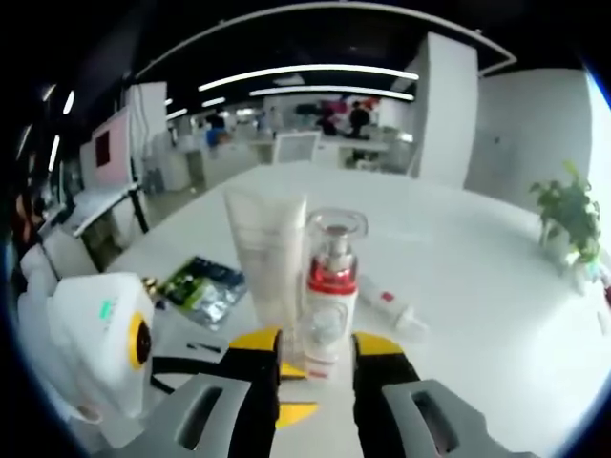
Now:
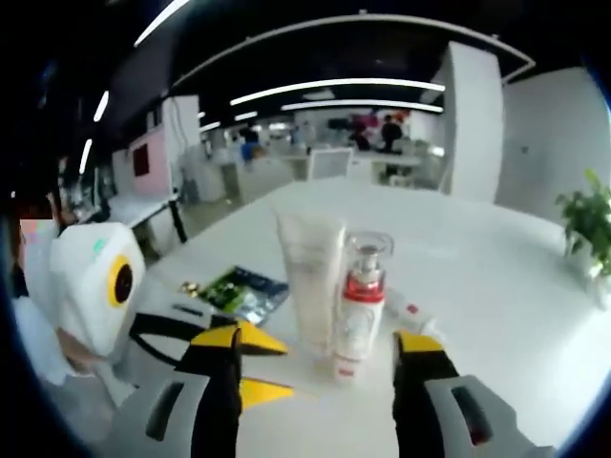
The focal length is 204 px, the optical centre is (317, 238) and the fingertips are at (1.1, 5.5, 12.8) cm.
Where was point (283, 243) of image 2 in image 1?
[232, 227]
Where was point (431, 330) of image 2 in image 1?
[409, 320]
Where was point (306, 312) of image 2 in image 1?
[266, 306]
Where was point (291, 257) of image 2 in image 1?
[244, 242]
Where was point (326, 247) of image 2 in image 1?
[281, 229]
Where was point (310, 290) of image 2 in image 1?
[267, 282]
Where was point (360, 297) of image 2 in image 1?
[329, 288]
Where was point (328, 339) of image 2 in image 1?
[294, 335]
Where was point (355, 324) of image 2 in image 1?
[325, 320]
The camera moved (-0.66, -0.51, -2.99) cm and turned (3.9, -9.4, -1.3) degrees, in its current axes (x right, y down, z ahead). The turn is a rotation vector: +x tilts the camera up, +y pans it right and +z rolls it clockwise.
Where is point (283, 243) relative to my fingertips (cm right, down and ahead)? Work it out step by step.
In image 1: (232, 227)
Lens distortion: too large to triangulate
Depth by eye ≈ 17.4 cm
Right of the camera = (x - centre x) · depth / focal length = (283 - 317) · 17.4 / 204 = -2.9 cm
Down from the camera = (y - centre y) · depth / focal length = (243 - 238) · 17.4 / 204 = 0.4 cm
Offset = (right, down, depth) - fingertips = (-2.9, 0.4, 17.4) - (1.1, 5.5, 12.8) = (-4.0, -5.1, 4.6) cm
Is that point where the fingertips would close? no
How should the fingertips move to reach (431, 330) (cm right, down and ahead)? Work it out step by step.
In image 1: (409, 320)
Lens distortion: too large to triangulate
Depth by eye ≈ 21.8 cm
Right of the camera ≈ 15.1 cm
Down from the camera ≈ 12.2 cm
Offset = (right, down, depth) - fingertips = (15.1, 12.2, 21.8) - (1.1, 5.5, 12.8) = (14.0, 6.7, 9.0) cm
Is that point where the fingertips would close? no
